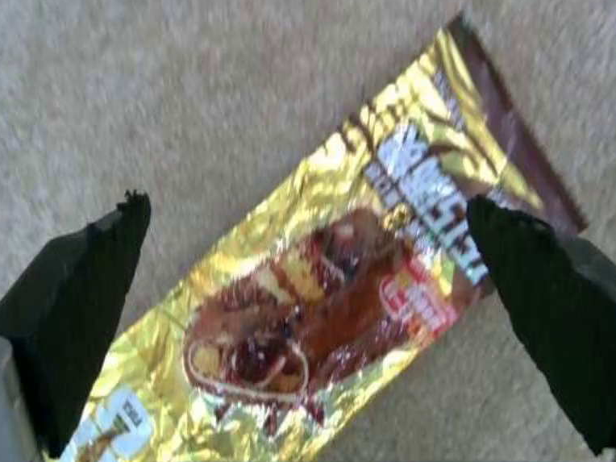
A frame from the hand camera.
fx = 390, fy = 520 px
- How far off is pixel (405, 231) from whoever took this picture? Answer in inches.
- 6.0 inches
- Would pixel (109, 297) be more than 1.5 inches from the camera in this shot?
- yes
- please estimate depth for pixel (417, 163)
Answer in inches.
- 6.0 inches
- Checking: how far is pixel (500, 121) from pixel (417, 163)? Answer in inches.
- 1.3 inches
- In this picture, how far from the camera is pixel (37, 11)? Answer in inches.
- 6.5 inches
